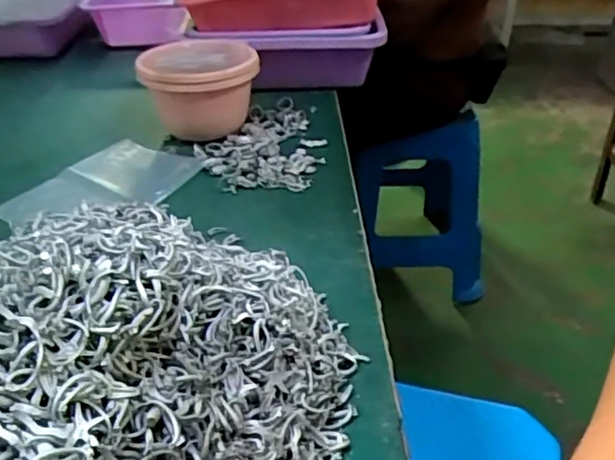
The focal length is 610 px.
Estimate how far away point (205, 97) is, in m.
0.73
